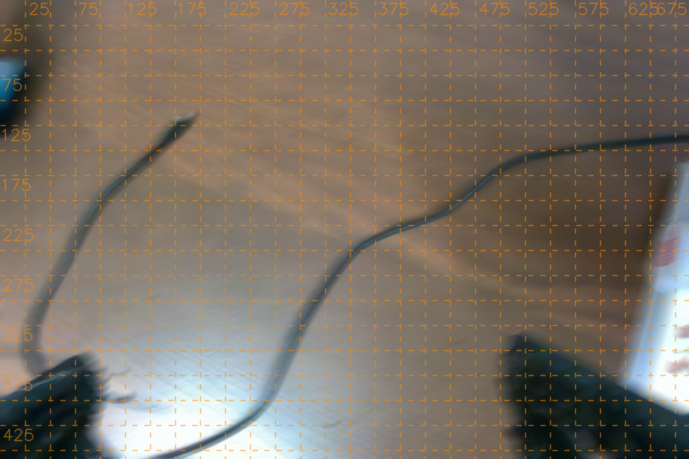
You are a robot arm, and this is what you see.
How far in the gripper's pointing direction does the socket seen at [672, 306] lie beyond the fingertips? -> around 14.2 cm
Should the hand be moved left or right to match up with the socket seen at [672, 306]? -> right
